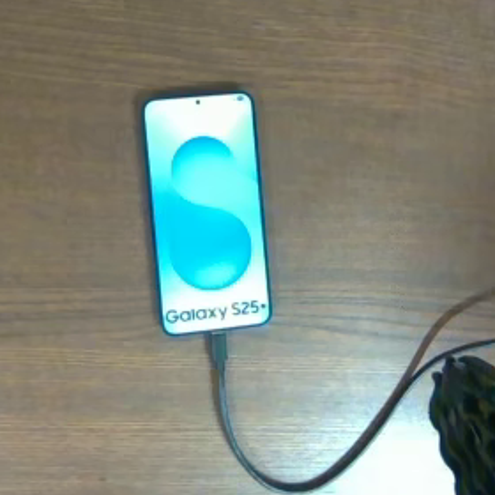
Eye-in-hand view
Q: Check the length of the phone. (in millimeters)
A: 158 mm
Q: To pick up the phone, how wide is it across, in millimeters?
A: 74 mm
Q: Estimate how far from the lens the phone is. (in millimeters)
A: 383 mm
